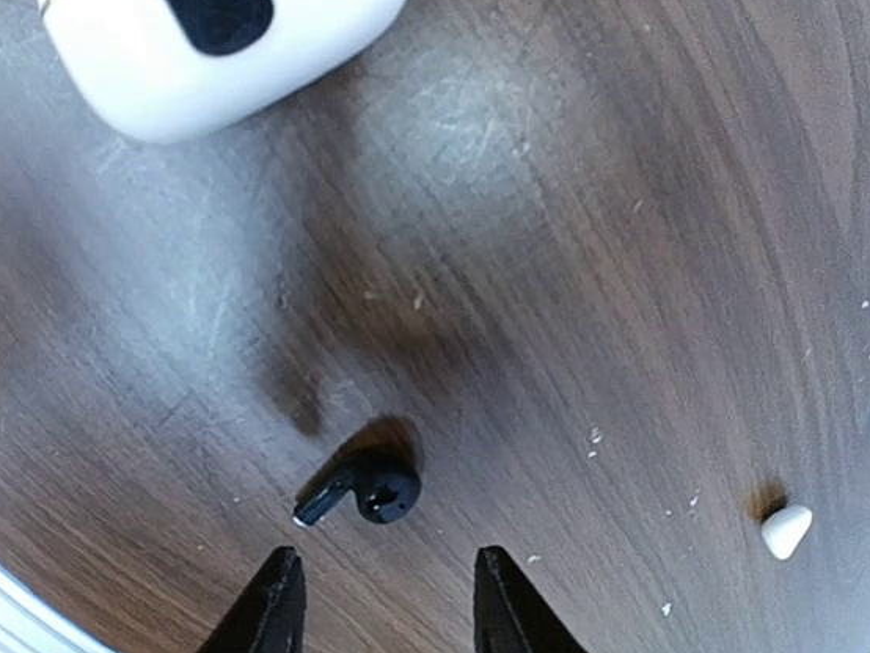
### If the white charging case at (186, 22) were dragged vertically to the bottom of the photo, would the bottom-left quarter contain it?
Yes.

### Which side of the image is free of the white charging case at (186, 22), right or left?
Right.

